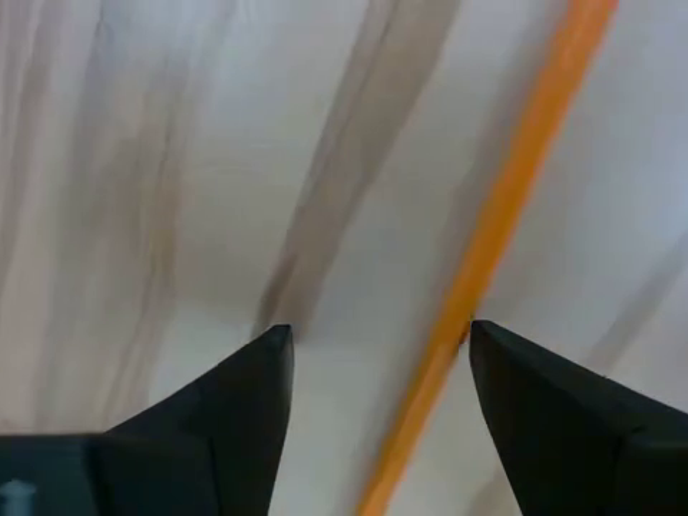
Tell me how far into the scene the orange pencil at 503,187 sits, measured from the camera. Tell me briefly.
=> Around 103 mm.
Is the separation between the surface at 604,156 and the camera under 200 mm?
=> Yes
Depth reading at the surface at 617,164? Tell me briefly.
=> Its depth is about 102 mm.
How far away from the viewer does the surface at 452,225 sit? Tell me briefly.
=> 106 mm.
